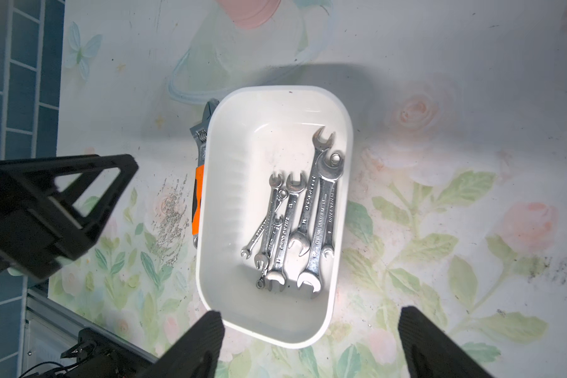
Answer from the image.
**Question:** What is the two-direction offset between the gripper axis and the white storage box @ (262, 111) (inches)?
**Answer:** Shift it 2.1 in to the left and 2.1 in up.

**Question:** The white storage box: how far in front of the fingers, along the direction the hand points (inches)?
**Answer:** Looks like 8.7 in.

